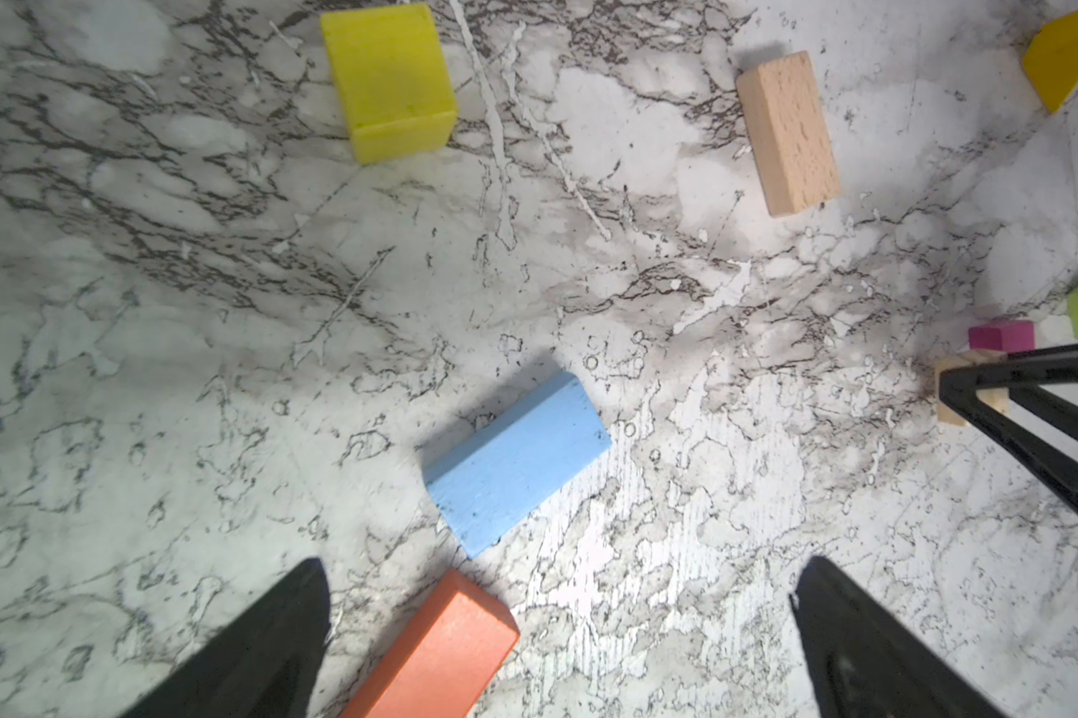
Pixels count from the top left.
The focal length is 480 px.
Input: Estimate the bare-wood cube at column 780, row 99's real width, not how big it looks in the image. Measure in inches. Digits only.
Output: 1.3
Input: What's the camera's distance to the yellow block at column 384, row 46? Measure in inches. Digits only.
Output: 5.1
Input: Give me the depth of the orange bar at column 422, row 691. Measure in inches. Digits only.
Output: 5.9
